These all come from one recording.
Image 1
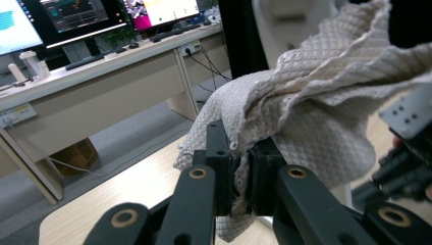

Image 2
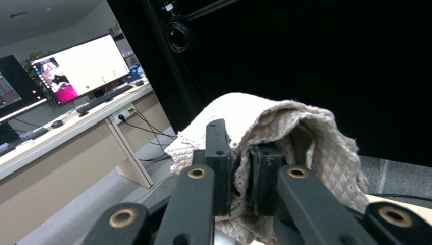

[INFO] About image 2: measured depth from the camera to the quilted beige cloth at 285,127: 0.3 feet
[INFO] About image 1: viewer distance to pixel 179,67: 5.7 feet
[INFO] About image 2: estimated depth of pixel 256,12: 3.3 feet
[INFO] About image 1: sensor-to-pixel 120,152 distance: 6.3 feet
